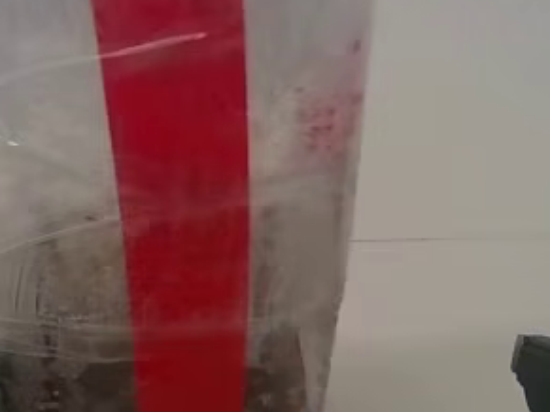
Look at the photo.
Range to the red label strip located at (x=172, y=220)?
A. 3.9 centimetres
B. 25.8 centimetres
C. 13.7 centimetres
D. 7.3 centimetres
D
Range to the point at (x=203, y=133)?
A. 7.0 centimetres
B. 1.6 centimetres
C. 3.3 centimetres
A
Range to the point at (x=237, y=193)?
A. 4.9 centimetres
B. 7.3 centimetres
B
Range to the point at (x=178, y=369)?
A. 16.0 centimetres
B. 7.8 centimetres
B
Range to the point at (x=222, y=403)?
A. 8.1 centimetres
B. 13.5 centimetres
A
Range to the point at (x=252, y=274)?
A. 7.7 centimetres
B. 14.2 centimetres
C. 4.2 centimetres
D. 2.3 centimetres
A
